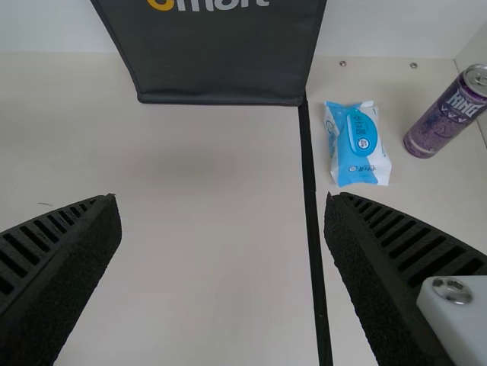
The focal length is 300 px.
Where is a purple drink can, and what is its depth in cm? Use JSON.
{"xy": [445, 117], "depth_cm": 41.0}
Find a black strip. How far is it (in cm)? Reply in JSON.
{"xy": [310, 191], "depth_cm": 46.9}
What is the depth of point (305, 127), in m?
0.519
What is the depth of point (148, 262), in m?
0.420
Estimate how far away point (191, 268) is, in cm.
41.8
